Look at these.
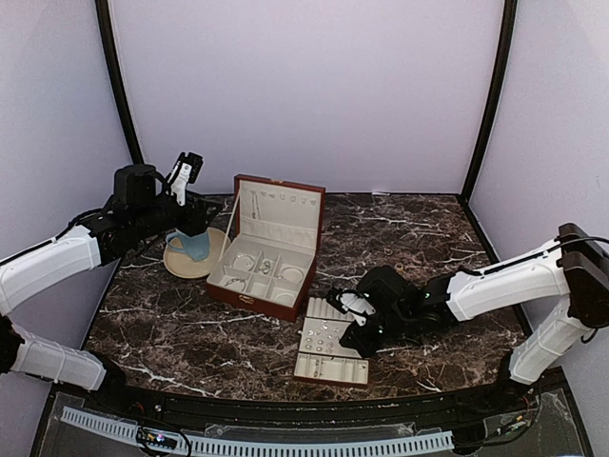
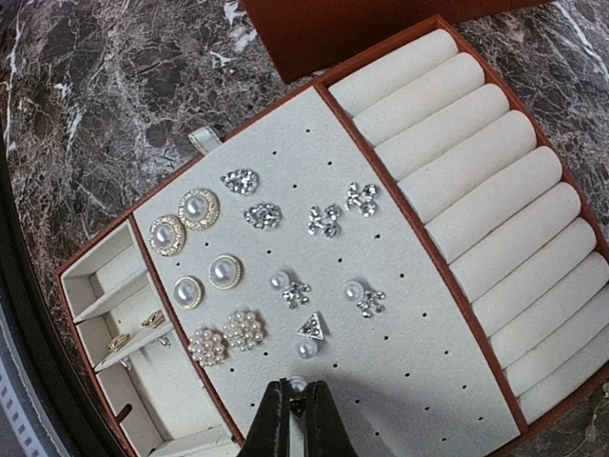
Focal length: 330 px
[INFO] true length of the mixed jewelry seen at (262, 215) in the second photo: 0.5 inches
